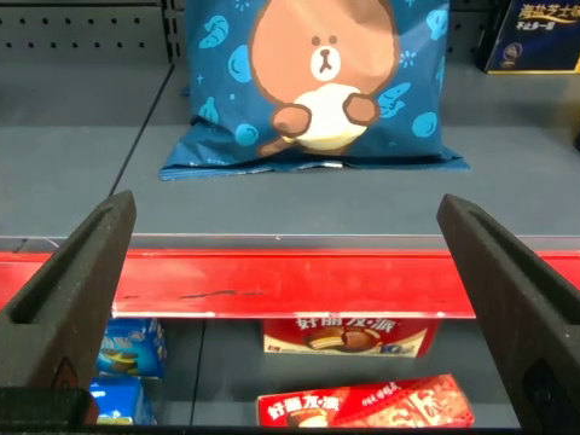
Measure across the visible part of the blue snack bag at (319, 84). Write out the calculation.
Actual size ≈ 17.3 cm
Opposite edges: (189, 89), (443, 80)
Size in pixels = √((443 − 189)² + (89 − 80)²) = 254 px
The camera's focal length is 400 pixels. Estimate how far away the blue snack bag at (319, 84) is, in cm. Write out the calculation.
Depth = focal length × actual size / size in pixels = 400 × 17.3 / 254 = 27.2 cm
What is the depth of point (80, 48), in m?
0.450
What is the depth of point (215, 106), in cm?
26.7
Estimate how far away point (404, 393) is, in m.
0.475
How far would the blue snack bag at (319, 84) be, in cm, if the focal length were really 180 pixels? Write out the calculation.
Depth = focal length × actual size / size in pixels = 180 × 17.3 / 254 = 12.3 cm
